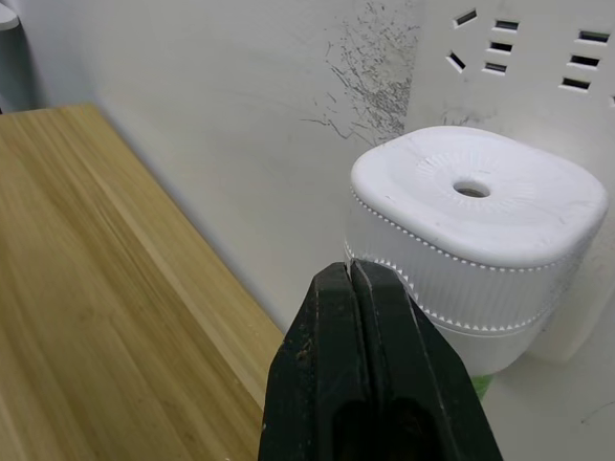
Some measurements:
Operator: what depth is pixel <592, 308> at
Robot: The camera is 0.125 m from pixel <592, 308>.
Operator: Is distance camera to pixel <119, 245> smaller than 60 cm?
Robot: Yes
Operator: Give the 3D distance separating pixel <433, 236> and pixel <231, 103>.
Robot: The distance is about 0.249 m.
